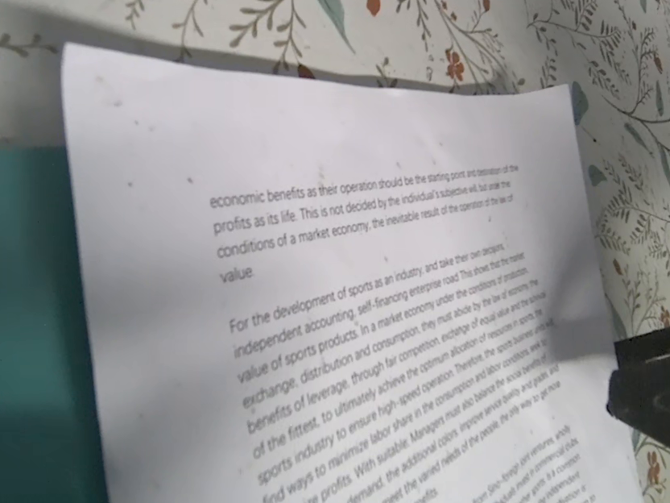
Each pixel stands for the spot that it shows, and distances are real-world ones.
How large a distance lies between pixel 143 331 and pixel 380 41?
0.424ft

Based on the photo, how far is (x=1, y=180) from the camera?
0.105 m

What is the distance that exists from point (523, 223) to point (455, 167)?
46 millimetres

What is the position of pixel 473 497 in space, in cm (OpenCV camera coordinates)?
(4.5, 7.4, 17.8)

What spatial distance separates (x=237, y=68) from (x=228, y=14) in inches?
0.59

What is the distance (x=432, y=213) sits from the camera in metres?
0.188

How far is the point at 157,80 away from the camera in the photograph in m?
0.128

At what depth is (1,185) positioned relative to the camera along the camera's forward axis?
0.343 feet

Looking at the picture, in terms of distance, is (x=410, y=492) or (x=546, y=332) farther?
(x=546, y=332)

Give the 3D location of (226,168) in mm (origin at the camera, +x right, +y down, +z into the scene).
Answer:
(-27, -20, 137)

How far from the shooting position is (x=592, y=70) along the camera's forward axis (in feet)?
1.068

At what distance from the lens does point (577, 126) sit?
0.297 m

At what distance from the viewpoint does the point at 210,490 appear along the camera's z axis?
12.1cm

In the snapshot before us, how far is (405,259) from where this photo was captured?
0.175 meters

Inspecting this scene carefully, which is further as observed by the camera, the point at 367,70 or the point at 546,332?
the point at 546,332

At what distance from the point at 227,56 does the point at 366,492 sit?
118mm

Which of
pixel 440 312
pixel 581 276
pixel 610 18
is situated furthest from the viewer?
pixel 610 18

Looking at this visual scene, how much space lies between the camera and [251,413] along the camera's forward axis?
13.1cm

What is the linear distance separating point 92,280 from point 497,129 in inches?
6.74

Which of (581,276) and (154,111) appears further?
(581,276)

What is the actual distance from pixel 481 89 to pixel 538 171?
0.141 ft

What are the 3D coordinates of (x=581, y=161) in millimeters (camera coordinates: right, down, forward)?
(125, -43, 274)

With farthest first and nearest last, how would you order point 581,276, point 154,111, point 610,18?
point 610,18
point 581,276
point 154,111
